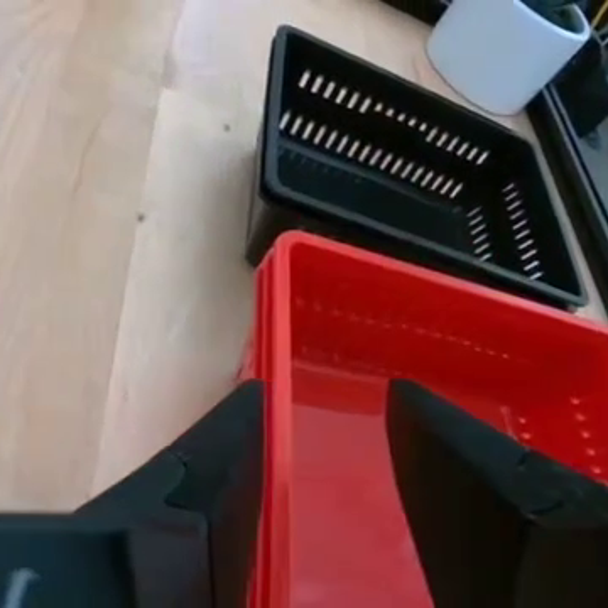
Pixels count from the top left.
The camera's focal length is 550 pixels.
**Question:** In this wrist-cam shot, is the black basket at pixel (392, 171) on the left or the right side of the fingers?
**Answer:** Right

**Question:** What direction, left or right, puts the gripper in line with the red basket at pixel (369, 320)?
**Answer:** Right

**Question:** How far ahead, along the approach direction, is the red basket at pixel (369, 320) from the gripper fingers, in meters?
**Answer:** 0.090 m

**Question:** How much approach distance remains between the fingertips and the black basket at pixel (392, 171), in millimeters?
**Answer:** 217 mm

